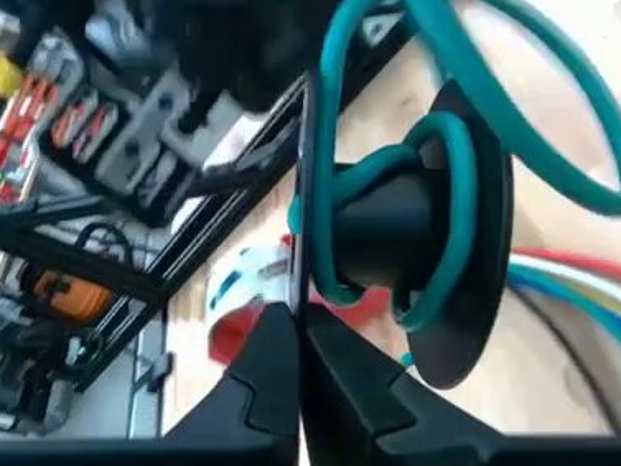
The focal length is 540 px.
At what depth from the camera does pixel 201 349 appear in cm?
54.8

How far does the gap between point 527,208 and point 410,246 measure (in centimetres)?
21.4

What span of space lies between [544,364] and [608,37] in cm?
18.4

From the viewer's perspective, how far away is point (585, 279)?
0.262 m

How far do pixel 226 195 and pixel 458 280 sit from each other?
1.603ft

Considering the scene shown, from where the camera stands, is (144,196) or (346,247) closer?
(346,247)

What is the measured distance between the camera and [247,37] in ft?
0.568

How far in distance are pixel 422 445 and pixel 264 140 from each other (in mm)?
533

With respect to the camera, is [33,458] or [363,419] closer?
[33,458]

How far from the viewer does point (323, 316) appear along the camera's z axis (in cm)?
9.7

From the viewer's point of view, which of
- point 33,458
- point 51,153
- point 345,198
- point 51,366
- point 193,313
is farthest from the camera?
point 51,366

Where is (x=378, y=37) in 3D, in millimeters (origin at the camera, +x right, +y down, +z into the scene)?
(55, -166, 464)

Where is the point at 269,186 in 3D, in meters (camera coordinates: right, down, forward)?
(-0.045, -0.048, 0.556)

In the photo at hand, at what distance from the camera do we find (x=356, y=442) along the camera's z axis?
0.218 ft

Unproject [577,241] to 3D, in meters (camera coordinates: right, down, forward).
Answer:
(0.130, 0.004, 0.280)

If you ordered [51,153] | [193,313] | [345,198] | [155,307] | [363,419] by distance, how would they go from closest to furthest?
1. [363,419]
2. [345,198]
3. [51,153]
4. [193,313]
5. [155,307]

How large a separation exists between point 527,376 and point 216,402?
241 millimetres

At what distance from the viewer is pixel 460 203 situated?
0.113 meters

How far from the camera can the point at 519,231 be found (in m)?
0.309

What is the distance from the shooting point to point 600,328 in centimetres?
25.3

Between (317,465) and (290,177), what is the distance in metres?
0.461

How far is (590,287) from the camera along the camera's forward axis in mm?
260

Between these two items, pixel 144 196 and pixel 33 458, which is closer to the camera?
pixel 33 458
